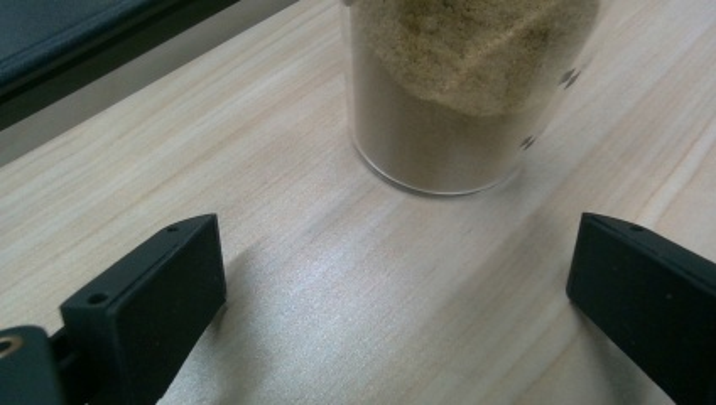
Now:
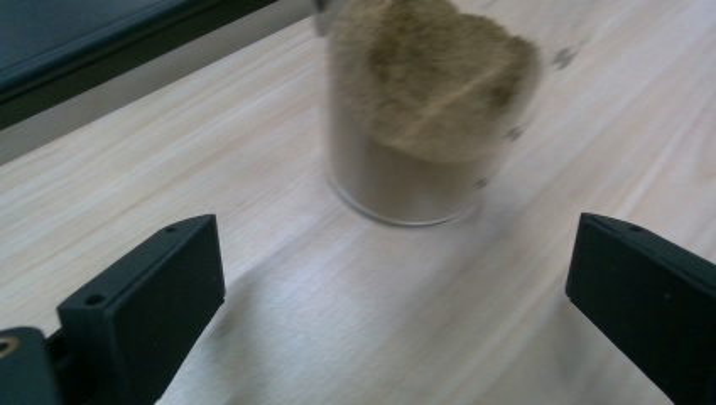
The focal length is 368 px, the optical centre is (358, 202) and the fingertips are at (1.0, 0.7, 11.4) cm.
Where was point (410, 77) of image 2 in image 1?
[444, 28]
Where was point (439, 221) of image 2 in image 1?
[480, 189]
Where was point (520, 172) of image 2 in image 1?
[564, 135]
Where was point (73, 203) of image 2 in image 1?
[94, 189]
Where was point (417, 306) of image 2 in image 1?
[460, 281]
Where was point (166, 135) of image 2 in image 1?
[185, 116]
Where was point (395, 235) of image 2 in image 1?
[432, 207]
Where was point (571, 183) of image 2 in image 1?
[623, 142]
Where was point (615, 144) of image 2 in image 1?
[671, 98]
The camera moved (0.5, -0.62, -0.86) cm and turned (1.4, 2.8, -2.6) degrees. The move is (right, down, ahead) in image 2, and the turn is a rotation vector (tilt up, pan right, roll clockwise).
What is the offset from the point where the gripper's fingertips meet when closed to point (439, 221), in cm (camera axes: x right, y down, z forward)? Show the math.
In image 1: (480, 189)
Lens distortion: small
Corrected for the turn = (480, 189) rotated by (-1.4, -2.8, 2.6) degrees = (461, 203)
Parallax in x = 461 - 439 = 22 px
Pixels from centre = 461 - 358 = 103 px
Depth = (focal length * move right - pixels from centre * move ahead) / parallax = (368 * 0.5 - 103 * (-0.86)) / 22 = (184 - (-88.58)) / 22 = 272.58 / 22 = 12.4 cm
Right of the camera = (x - centre x) * depth / focal length = (439 - 358) * 12.4 / 368 = 2.7 cm
Down from the camera = (y - centre y) * depth / focal length = (221 - 202) * 12.4 / 368 = 0.6 cm
From the fingertips = (right, down, depth) - fingertips = (2.7, 0.6, 12.4) - (1.0, 0.7, 11.4) = (1.7, -0.1, 1.0) cm
If I closed now, would that point be between the fingertips? maybe
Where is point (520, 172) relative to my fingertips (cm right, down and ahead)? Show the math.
In image 1: (564, 135)
Lens distortion: small
Corrected for the turn = (564, 135) rotated by (-1.4, -2.8, 2.6) degrees = (543, 155)
Parallax in x = 543 - 520 = 23 px
Pixels from centre = 543 - 358 = 185 px
Depth = (focal length * move right - pixels from centre * move ahead) / parallax = (368 * 0.5 - 185 * (-0.86)) / 23 = (184 - (-159.1)) / 23 = 343.1 / 23 = 14.9 cm
Right of the camera = (x - centre x) * depth / focal length = (520 - 358) * 14.9 / 368 = 6.6 cm
Down from the camera = (y - centre y) * depth / focal length = (172 - 202) * 14.9 / 368 = -1.2 cm
From the fingertips = (right, down, depth) - fingertips = (6.6, -1.2, 14.9) - (1.0, 0.7, 11.4) = (5.6, -1.9, 3.5) cm
If I closed now, would that point be between the fingertips? no
